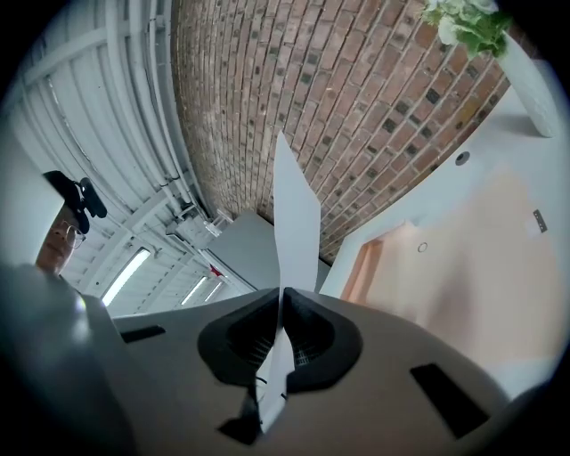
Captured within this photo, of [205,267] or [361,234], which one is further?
[205,267]

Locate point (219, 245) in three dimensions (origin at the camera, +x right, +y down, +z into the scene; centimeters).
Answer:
(-50.3, 16.1, 95.4)

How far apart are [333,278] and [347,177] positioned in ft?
1.630

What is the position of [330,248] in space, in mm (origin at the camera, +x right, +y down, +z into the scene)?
(361, 191, 1035)

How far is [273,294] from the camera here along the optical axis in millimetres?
96

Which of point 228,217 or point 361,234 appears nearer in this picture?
point 361,234

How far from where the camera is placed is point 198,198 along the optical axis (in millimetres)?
2144

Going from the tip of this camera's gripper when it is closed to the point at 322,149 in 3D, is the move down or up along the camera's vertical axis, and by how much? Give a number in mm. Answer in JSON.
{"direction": "up", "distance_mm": 387}

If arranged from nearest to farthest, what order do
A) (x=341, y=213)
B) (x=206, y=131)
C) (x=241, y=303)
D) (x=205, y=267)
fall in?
(x=241, y=303), (x=341, y=213), (x=206, y=131), (x=205, y=267)

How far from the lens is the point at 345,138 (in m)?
0.457

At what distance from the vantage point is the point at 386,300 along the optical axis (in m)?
0.262

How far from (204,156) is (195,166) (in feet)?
1.319

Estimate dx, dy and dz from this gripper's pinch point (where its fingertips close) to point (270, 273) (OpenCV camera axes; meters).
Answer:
(-0.107, 0.315, 0.848)

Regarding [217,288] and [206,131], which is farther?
[217,288]

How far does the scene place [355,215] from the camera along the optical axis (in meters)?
0.688

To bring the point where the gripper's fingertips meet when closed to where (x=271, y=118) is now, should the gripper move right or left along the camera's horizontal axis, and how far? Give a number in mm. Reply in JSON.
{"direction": "left", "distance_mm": 63}

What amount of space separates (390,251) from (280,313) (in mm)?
433

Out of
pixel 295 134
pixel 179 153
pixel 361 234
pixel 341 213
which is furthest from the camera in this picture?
pixel 179 153

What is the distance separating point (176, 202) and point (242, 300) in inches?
83.55

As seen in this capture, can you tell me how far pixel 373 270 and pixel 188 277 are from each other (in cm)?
493.0

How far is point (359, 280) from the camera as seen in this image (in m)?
0.416

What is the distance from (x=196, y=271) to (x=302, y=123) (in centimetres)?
493.7

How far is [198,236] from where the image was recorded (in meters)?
2.571

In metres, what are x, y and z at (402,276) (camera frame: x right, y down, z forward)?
(0.295, 0.133, 0.265)

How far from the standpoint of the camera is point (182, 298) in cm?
375.2

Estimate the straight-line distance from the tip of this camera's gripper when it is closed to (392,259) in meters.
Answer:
0.406

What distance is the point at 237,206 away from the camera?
147.1 centimetres
